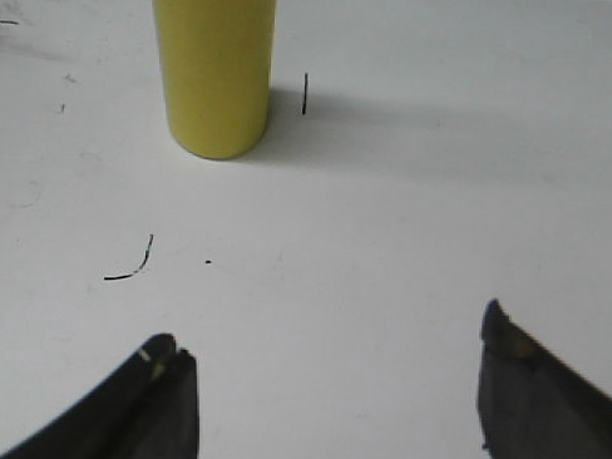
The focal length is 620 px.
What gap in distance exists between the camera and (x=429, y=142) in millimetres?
427

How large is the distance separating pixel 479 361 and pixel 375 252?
0.087 meters

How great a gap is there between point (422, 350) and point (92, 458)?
29.4 cm

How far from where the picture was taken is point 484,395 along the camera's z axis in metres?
0.112

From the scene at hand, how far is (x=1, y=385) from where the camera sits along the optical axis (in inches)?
12.50

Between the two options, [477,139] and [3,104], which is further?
[477,139]

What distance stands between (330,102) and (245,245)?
0.129 m

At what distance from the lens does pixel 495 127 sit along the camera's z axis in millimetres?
441

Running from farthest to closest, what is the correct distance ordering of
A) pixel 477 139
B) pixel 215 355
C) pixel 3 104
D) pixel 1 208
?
pixel 477 139 > pixel 3 104 > pixel 1 208 > pixel 215 355

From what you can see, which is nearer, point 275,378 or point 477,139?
point 275,378

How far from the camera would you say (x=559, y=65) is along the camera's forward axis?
480 mm

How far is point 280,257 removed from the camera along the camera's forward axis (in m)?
0.370

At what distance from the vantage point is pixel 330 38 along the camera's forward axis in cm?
46.4

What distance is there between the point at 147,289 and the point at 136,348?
34 mm

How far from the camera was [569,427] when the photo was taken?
0.256 ft

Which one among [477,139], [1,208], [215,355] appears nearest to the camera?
[215,355]

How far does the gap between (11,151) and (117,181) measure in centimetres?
6.6

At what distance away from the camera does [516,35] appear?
1.609 ft

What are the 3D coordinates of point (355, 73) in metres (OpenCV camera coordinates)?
(0.036, -0.115, 0.450)

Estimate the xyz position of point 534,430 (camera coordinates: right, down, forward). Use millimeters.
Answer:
(32, 28, 89)

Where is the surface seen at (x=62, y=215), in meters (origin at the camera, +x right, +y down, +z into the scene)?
(-0.142, -0.009, 0.366)

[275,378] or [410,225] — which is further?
[410,225]

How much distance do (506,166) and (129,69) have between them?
0.268m
